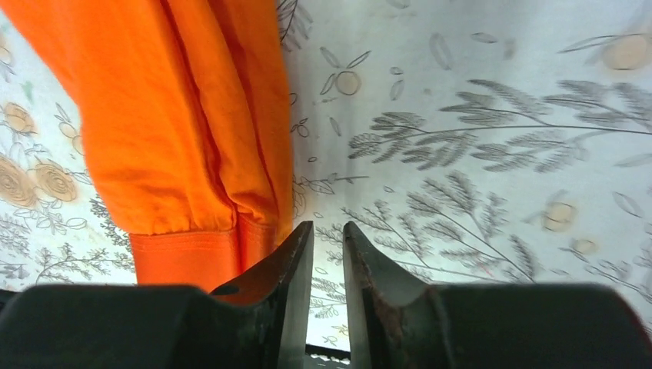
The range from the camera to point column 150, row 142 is 5.3in.
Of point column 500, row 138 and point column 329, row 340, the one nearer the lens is point column 500, row 138.
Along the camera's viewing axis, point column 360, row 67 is 4.9in out.
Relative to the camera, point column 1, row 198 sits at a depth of 8.8in.
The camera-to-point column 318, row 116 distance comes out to 5.4in.
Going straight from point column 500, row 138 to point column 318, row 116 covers 2.8in.
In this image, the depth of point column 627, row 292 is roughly 5.6in.
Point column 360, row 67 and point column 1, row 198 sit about 10.2in from each other.
